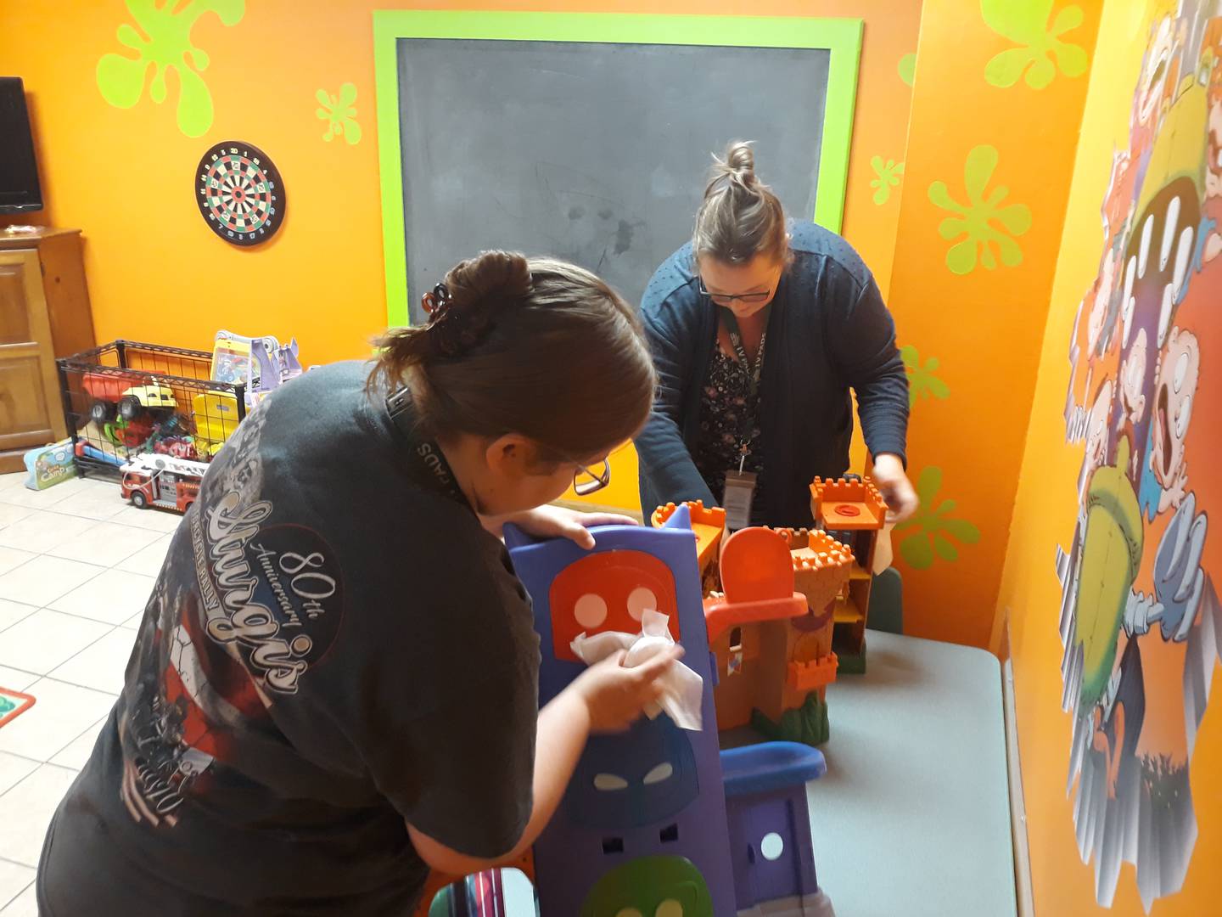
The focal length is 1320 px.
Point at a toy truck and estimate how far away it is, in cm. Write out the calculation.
Location: (125, 397)
Edge pixels: (85, 389), (177, 402)
Apparent size = sqrt((177 - 85)^2 + (402 - 389)^2) = 93 px
Physical size: about 30.7 cm
Depth = focal length * physical size / apparent size = 1320 * 30.7 / 93 = 435.7 cm
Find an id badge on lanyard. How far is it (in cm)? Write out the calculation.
Location: (739, 475)
Edge pixels: (737, 530), (766, 307)
Apparent size = sqrt((766 - 737)^2 + (530 - 307)^2) = 225 px
Physical size: about 39.3 cm
Depth = focal length * physical size / apparent size = 1320 * 39.3 / 225 = 230.6 cm
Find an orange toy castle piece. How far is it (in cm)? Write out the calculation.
Location: (860, 537)
Edge pixels: (844, 478), (857, 672)
Apparent size = sqrt((857 - 844)^2 + (672 - 478)^2) = 194 px
Physical size: about 31.5 cm
Depth = focal length * physical size / apparent size = 1320 * 31.5 / 194 = 214.3 cm
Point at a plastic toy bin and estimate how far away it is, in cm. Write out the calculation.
Location: (144, 403)
Edge pixels: (64, 403), (244, 406)
Apparent size = sqrt((244 - 64)^2 + (406 - 403)^2) = 180 px
Physical size: about 59.5 cm
Depth = focal length * physical size / apparent size = 1320 * 59.5 / 180 = 436.3 cm
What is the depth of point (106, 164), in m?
4.363
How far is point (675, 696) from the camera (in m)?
1.622
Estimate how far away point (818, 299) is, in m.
2.245
